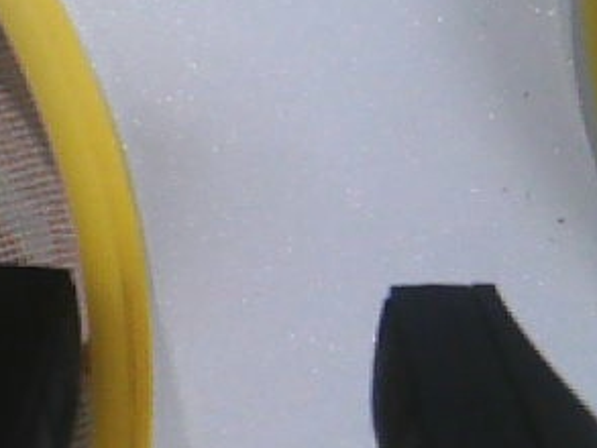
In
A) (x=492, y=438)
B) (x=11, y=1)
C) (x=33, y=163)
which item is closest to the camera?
(x=492, y=438)

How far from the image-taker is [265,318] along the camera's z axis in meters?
0.192

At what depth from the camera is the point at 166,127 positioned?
0.618 feet

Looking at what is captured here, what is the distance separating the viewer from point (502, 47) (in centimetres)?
19.9

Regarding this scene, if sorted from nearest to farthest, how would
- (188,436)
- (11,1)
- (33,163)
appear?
(11,1) → (33,163) → (188,436)

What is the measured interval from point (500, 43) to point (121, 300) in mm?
107

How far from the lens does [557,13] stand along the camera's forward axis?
0.201 metres

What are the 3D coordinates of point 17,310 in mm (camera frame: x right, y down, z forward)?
(-30, 9, 106)

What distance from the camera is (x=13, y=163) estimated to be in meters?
0.150

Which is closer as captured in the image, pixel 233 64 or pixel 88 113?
pixel 88 113

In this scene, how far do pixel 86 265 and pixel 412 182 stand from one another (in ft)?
0.287

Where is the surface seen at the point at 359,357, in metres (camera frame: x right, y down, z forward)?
(0.011, 0.025, 0.195)

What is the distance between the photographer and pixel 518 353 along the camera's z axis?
0.103 meters

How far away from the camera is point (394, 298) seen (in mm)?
113

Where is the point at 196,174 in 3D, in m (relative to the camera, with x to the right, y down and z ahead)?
(-0.019, -0.009, 0.189)

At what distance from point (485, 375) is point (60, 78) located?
6.0 centimetres

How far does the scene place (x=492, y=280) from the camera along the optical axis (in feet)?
0.655

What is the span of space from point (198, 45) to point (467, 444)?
0.385ft

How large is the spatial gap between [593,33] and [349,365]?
0.080 m

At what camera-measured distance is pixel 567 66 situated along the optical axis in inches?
7.93

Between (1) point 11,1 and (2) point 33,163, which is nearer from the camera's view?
(1) point 11,1

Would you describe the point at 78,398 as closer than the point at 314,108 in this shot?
Yes
